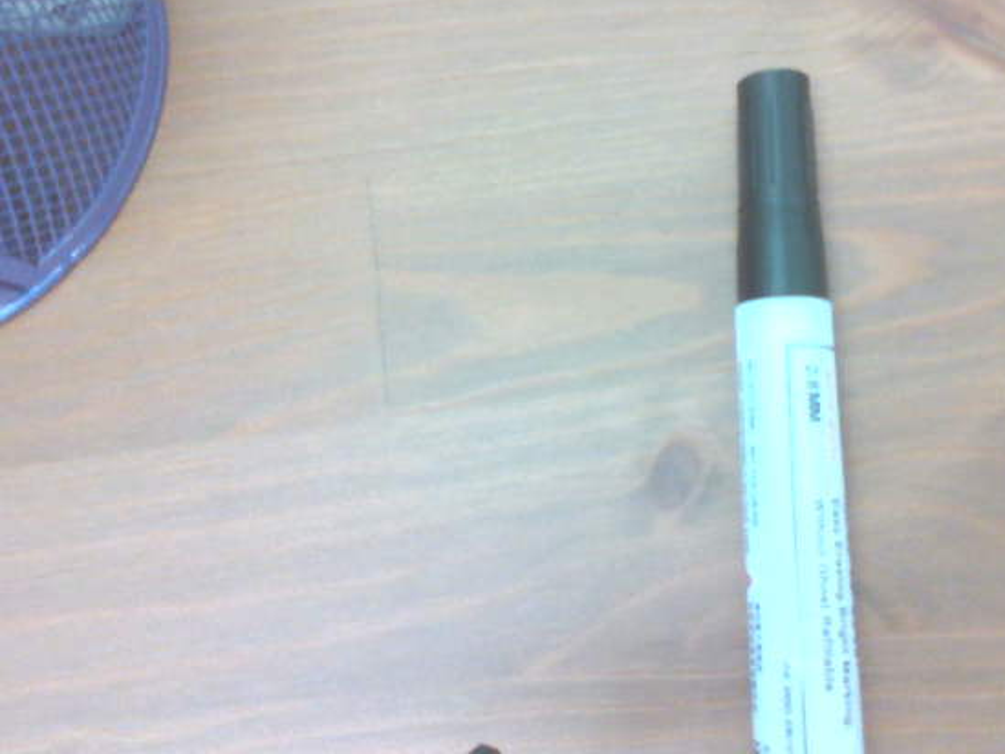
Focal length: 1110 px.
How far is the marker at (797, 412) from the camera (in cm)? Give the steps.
Physical size ≈ 1.5 cm
Endpoints: (742, 417), (837, 410)
Size in the image = sqrt((837 - 742)^2 + (417 - 410)^2) = 95 px
Distance = focal length * physical size / size in the image = 1110 * 1.5 / 95 = 17.5 cm
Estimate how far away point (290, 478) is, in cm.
19.1
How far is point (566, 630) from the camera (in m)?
0.18
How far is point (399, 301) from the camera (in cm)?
19.6
